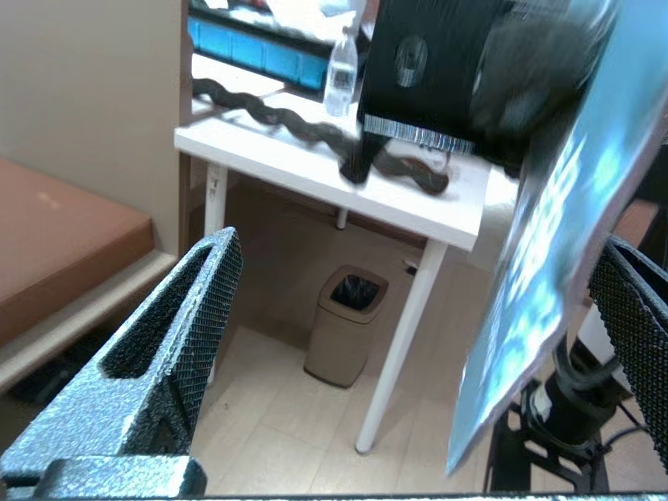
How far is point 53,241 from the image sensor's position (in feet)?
2.779

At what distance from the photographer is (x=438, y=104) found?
0.479ft

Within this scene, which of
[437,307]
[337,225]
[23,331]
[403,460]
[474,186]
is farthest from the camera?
[337,225]

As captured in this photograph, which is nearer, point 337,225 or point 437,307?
point 437,307

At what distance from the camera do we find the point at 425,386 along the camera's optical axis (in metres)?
1.418

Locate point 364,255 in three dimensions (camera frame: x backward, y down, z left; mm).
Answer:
(-1972, 26, -142)

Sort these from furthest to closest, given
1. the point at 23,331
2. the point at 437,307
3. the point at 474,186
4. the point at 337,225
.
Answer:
the point at 337,225
the point at 437,307
the point at 474,186
the point at 23,331

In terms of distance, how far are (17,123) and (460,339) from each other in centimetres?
142.5

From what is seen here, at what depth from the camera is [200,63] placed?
1.227m

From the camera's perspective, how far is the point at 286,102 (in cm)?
110.0

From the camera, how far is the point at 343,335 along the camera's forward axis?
123.9cm

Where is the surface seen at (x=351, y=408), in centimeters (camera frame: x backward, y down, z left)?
(-129.4, 45.5, -5.3)

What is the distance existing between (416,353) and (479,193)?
779 millimetres

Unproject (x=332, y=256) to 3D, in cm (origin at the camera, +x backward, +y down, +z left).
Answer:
(-190.8, 2.8, 0.0)

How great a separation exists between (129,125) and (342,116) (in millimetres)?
427

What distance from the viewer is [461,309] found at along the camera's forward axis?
1.792m

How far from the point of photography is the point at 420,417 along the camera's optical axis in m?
1.310

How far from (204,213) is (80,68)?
35.3cm

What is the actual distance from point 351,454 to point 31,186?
3.144ft

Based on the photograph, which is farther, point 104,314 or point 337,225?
point 337,225

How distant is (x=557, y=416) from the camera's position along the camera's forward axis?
1.726ft

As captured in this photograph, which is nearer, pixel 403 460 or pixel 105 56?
pixel 105 56

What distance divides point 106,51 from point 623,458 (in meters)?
1.715
